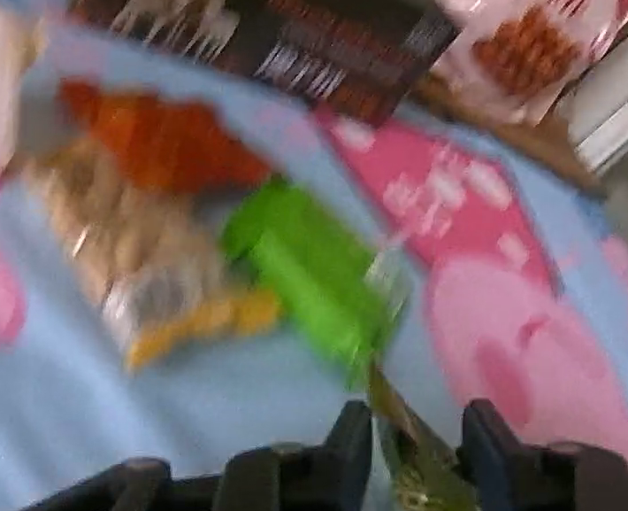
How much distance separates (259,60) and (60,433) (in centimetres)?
22.3

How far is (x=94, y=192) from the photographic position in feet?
0.660

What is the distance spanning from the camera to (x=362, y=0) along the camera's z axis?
0.316 m

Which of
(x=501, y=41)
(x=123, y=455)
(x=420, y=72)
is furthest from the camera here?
(x=501, y=41)

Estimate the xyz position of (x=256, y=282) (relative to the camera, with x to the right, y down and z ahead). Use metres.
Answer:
(-0.020, 0.009, 0.228)

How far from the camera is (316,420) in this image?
0.219 m

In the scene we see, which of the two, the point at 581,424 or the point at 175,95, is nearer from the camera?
the point at 175,95

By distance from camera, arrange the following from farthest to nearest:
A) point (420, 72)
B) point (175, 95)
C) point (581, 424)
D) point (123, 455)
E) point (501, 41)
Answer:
point (501, 41) > point (420, 72) > point (581, 424) > point (175, 95) > point (123, 455)

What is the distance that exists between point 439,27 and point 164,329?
244 millimetres

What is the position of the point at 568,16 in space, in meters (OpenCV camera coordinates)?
(0.205, -0.201, 0.494)

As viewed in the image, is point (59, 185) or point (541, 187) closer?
point (59, 185)

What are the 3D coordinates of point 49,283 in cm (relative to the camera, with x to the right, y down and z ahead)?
(-8.0, 0.8, 18.9)

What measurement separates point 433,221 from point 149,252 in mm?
205

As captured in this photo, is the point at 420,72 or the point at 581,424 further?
the point at 420,72

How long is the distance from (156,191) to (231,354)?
5.9 centimetres

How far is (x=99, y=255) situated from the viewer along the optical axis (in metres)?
0.187

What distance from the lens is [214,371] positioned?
207 millimetres

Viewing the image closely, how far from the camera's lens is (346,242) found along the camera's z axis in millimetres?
260

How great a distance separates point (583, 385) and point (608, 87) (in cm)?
51.0

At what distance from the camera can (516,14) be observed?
0.486 metres

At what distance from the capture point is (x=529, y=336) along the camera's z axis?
345mm

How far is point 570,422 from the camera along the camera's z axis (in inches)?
12.46

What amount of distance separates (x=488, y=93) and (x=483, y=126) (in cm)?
4.9
